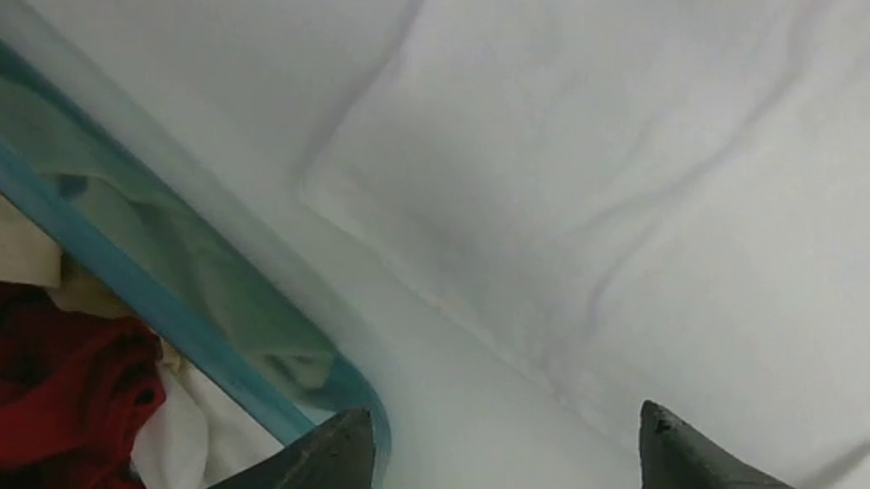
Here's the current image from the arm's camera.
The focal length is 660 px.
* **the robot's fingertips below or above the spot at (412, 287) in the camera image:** Below
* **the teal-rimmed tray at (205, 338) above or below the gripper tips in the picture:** Above
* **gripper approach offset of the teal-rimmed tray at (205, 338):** 7.0 centimeters
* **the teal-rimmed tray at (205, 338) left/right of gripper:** Left
